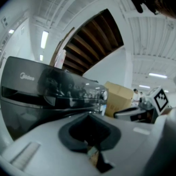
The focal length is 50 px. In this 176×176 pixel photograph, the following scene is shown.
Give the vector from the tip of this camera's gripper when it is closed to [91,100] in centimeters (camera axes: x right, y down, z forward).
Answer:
(1.2, 1.1, 14.5)

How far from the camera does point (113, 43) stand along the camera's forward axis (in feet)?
4.014

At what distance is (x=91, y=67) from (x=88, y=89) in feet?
6.366

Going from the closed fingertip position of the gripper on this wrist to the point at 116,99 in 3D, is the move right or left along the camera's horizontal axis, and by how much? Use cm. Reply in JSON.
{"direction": "right", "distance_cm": 44.8}

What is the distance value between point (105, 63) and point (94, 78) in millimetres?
687

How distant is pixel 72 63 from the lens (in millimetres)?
1679

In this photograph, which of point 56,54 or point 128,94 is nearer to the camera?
point 128,94

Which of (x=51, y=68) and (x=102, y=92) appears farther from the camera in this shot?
(x=102, y=92)

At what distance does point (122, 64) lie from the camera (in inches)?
52.26

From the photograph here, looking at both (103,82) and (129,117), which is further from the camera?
(103,82)

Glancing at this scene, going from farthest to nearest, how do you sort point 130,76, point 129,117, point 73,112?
point 130,76 > point 73,112 > point 129,117

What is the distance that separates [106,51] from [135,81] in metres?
4.684

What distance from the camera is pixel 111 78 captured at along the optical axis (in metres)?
1.516

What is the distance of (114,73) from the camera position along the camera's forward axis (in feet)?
4.861

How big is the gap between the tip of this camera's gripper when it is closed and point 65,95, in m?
0.103

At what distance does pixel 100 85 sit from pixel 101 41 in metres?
1.628

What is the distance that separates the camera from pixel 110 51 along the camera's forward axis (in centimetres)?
149.2

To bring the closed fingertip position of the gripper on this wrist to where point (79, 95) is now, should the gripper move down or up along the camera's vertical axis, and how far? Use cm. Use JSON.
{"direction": "up", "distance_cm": 2.6}

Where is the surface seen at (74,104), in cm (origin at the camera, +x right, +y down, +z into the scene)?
(-5.2, 6.3, 19.0)

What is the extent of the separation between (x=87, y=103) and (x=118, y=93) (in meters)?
0.718

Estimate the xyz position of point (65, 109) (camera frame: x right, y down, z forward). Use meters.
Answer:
(-0.079, 0.077, 0.169)

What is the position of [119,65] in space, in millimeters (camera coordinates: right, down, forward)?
(972, -697, 1383)

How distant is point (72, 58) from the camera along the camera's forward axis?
1.436m

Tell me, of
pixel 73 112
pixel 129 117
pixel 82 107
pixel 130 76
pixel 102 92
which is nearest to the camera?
pixel 129 117

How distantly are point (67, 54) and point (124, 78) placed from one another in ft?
5.871

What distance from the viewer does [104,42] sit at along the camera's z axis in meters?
1.169

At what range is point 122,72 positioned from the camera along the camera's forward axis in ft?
4.390
